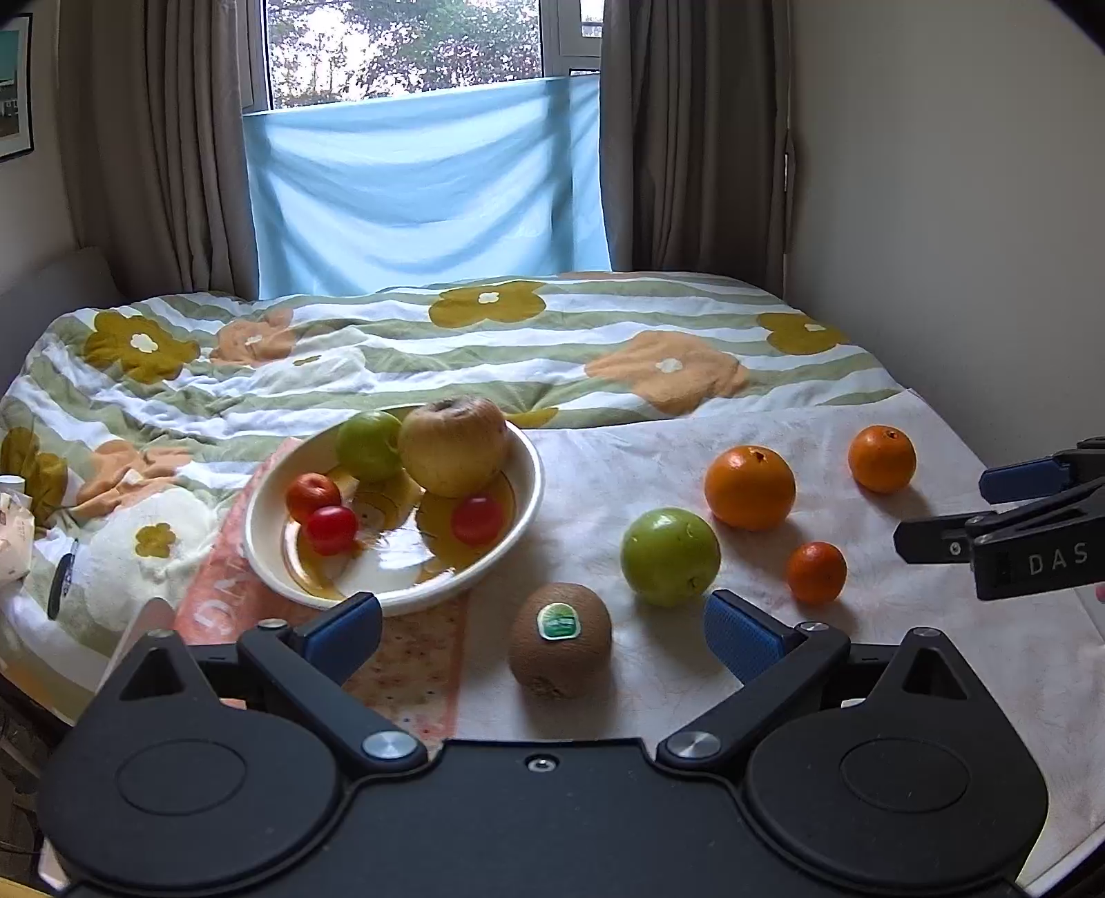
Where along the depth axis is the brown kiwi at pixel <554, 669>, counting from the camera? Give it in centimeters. 21.8 centimeters
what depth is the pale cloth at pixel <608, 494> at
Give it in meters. 0.350 meters
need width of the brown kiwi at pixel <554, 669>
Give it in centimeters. 4.7 centimeters
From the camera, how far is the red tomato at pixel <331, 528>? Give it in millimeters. 295 millimeters
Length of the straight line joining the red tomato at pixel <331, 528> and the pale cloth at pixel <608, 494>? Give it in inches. 7.2 inches
